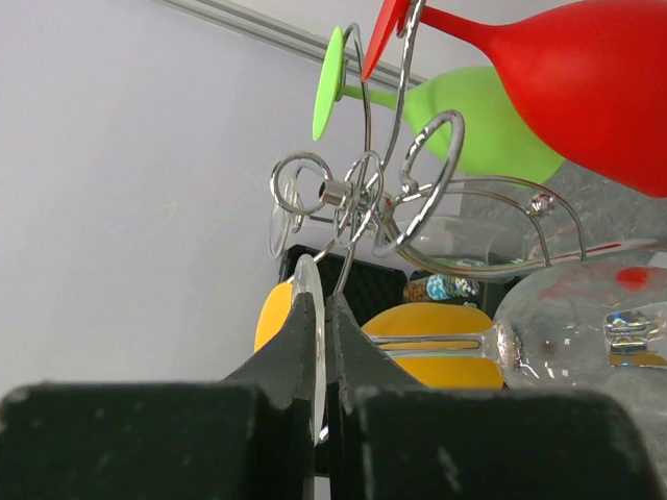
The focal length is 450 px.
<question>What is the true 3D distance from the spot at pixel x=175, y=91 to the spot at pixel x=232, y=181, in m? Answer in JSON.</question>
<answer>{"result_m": 0.166}</answer>
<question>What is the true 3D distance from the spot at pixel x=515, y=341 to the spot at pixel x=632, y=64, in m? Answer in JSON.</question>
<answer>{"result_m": 0.132}</answer>
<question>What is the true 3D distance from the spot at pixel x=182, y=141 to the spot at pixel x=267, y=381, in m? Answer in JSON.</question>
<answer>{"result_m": 0.688}</answer>
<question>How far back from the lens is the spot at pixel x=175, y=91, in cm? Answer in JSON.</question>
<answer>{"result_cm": 70.2}</answer>
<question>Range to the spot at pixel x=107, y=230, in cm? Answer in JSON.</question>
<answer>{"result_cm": 65.5}</answer>
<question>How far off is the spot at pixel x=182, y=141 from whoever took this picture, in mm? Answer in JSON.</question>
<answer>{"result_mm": 700}</answer>
